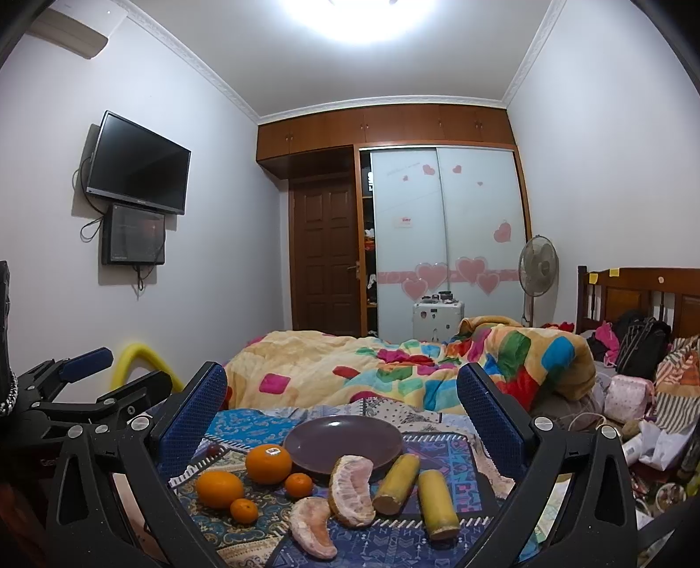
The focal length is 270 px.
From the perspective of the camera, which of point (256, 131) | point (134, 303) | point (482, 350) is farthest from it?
point (256, 131)

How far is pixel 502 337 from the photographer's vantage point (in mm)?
807

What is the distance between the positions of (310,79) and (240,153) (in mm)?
928

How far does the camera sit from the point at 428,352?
1.178m

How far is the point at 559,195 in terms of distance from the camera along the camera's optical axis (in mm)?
1460

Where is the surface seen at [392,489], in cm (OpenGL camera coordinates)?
(5.2, -24.3, -25.3)

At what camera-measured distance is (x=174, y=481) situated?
25.4cm

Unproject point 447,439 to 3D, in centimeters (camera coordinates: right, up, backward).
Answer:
(17.2, -26.8, -39.5)

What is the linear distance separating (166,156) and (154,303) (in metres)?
0.867

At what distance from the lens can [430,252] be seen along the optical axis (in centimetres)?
223.4

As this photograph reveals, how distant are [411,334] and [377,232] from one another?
0.918 meters

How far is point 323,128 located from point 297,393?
2440mm

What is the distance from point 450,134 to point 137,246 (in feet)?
8.396

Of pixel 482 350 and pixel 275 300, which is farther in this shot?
pixel 275 300

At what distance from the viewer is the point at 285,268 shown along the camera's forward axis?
310.7 centimetres

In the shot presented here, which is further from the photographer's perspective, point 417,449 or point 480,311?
point 480,311

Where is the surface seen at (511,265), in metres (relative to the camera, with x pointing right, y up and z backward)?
(1.403, 0.169, -2.068)

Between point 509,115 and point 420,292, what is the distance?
2008 mm

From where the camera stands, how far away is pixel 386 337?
7.543ft

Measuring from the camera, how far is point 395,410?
60.5 cm

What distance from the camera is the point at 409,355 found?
1172 millimetres

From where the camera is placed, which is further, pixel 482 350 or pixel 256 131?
pixel 256 131

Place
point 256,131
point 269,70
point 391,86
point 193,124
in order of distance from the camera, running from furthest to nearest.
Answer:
point 256,131 → point 391,86 → point 269,70 → point 193,124
